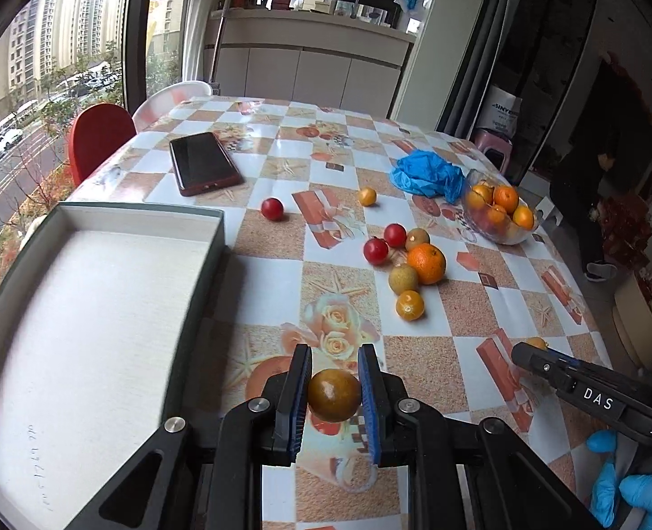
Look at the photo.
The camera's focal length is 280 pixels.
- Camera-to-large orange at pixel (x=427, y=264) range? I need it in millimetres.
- approx. 233 mm
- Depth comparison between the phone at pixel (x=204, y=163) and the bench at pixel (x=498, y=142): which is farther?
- the bench
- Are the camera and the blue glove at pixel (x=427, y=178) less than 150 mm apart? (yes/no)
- no
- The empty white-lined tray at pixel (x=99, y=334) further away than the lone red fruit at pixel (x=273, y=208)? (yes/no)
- no
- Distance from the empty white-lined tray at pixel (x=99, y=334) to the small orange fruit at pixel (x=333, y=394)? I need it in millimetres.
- approx. 180 mm
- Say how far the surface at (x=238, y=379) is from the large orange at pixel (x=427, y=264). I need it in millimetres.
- approx. 178 mm
